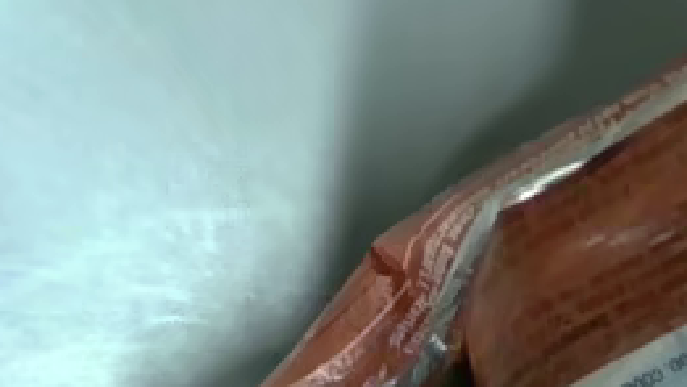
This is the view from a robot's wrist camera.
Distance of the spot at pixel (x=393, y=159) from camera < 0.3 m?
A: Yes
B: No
A
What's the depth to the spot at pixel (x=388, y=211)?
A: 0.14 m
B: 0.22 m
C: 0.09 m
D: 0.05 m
A
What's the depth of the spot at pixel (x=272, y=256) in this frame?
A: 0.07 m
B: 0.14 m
B
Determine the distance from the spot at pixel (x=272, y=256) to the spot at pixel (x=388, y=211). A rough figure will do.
0.02 m
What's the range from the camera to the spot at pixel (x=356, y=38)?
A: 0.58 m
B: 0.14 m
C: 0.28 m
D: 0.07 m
B
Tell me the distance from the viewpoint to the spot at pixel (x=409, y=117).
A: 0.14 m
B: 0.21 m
A
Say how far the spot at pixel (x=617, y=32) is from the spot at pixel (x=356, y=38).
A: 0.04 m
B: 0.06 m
A
